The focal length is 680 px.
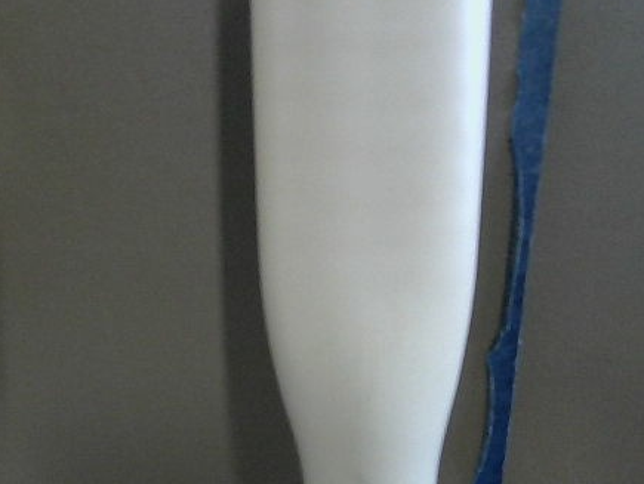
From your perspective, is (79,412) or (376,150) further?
(79,412)

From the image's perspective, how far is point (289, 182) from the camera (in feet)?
0.448

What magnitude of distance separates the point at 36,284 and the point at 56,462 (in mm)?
59

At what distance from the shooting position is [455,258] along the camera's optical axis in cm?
13.8

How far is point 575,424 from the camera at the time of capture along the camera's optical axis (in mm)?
212

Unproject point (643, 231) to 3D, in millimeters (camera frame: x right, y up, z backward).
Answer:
(92, 3, -198)

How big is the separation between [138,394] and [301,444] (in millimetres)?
84

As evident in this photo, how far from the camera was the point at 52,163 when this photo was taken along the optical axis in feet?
0.626

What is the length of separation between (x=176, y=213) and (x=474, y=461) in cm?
11.9

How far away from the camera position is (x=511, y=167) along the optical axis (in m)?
0.193

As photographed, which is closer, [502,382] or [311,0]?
[311,0]

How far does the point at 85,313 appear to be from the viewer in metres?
0.201

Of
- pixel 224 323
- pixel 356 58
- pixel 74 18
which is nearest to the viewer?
pixel 356 58

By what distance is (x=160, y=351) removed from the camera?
0.204 metres

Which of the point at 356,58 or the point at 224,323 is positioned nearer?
the point at 356,58

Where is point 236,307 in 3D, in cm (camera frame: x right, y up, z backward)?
(-2.5, -1.9, -20.1)

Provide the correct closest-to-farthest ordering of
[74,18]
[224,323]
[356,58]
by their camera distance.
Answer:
[356,58] < [74,18] < [224,323]

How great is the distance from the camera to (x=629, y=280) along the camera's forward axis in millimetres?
201

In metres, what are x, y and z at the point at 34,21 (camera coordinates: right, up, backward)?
(-0.076, 0.059, -0.182)

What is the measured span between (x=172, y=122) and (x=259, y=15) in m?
0.057

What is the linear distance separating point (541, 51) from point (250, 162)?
0.083 m

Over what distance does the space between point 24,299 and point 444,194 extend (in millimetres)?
132

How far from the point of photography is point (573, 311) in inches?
8.00
